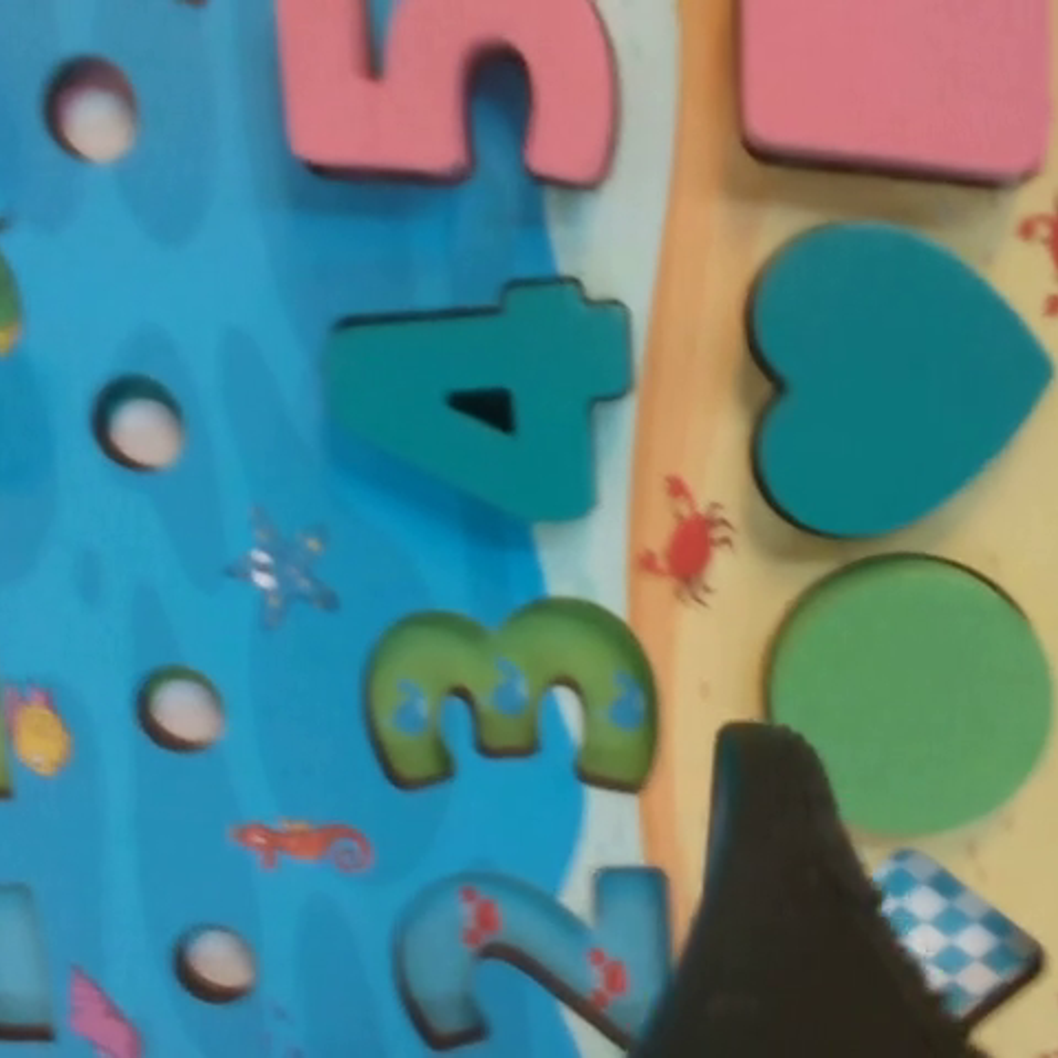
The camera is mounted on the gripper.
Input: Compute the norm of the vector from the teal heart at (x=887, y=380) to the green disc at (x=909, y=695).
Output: 40 millimetres.
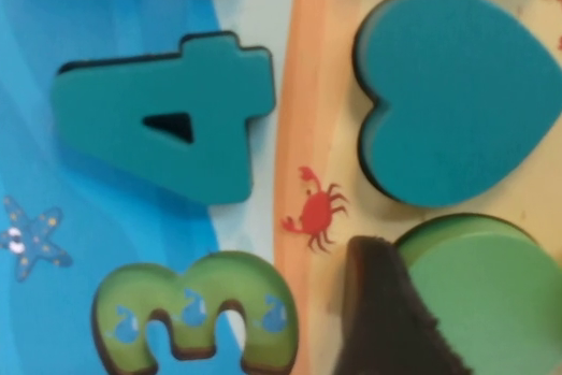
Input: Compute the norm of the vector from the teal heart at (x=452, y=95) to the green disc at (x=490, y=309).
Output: 40 millimetres.
